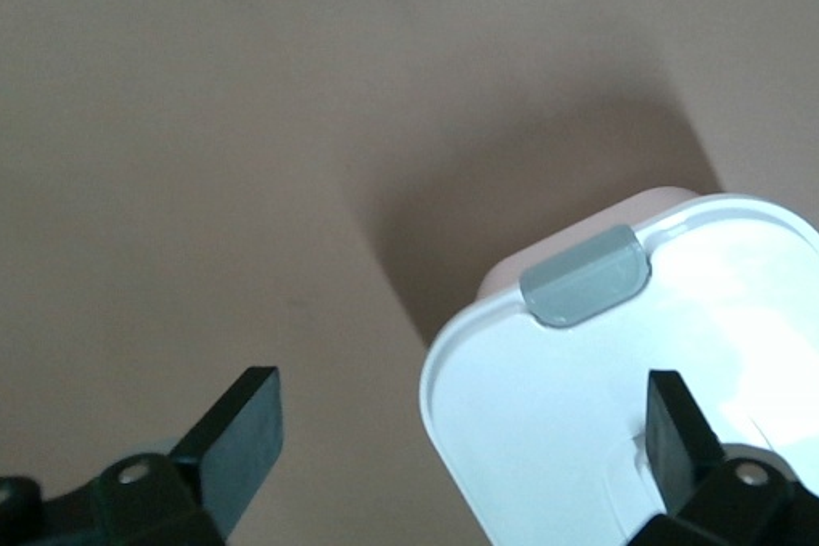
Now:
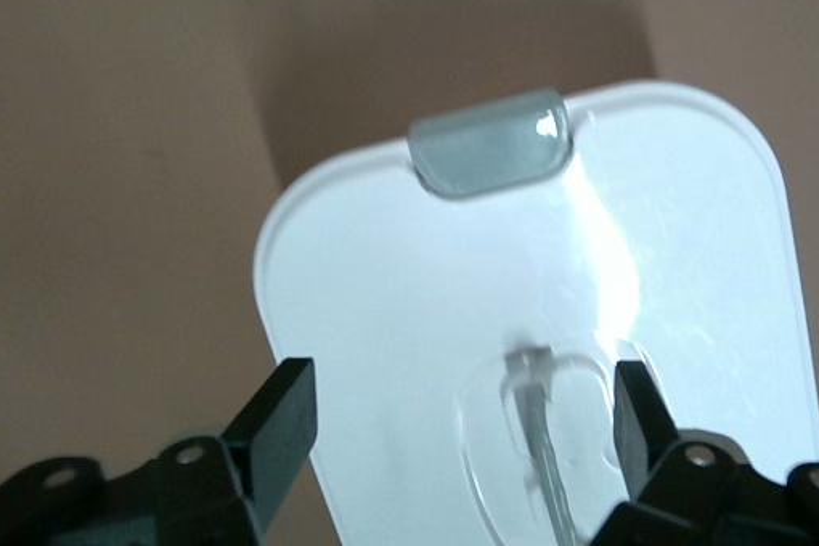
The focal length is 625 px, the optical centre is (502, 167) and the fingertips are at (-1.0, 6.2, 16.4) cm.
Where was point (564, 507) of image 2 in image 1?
out of view
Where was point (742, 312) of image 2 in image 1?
out of view
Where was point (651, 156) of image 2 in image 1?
[717, 260]
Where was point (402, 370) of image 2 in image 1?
[553, 466]
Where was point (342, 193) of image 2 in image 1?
[477, 341]
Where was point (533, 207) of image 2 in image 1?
[631, 320]
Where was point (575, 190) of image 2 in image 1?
[662, 299]
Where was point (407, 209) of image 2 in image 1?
[530, 343]
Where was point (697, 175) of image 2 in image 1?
[760, 267]
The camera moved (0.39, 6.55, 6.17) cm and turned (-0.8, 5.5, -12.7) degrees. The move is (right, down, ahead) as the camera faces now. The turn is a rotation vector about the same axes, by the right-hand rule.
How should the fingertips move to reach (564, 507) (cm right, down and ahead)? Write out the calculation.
In image 1: out of view, so can't triangulate
Depth ≈ 27.9 cm
Right of the camera ≈ 2.8 cm
Down from the camera ≈ 15.4 cm
Offset = (right, down, depth) − fingertips = (2.8, 15.4, 27.9) − (-1.0, 6.2, 16.4) = (3.8, 9.2, 11.5) cm
Between the fingers? no
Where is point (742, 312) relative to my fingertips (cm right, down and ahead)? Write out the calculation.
In image 1: out of view, so can't triangulate
Depth ≈ 27.8 cm
Right of the camera = (x − centre x) × depth ÷ focal length = (742 − 502) × 27.8 ÷ 625 = 10.7 cm
Down from the camera = (y − centre y) × depth ÷ focal length = (312 − 167) × 27.8 ÷ 625 = 6.4 cm
Offset = (right, down, depth) − fingertips = (10.7, 6.4, 27.8) − (-1.0, 6.2, 16.4) = (11.7, 0.2, 11.4) cm
Between the fingers? no
